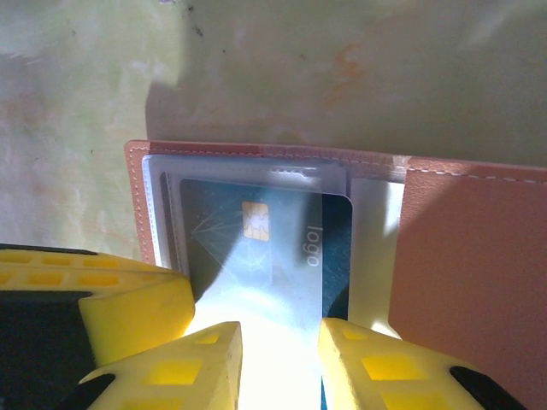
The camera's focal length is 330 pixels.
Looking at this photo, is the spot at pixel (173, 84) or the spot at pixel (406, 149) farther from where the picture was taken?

spot at pixel (173, 84)

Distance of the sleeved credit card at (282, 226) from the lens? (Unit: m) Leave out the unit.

0.091

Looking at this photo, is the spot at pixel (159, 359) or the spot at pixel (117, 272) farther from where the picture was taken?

spot at pixel (117, 272)

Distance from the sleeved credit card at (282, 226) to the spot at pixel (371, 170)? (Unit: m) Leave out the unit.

0.028

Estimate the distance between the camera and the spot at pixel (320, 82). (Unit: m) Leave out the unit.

0.088

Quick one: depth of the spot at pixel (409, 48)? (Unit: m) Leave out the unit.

0.075

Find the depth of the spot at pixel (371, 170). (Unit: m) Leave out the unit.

0.080

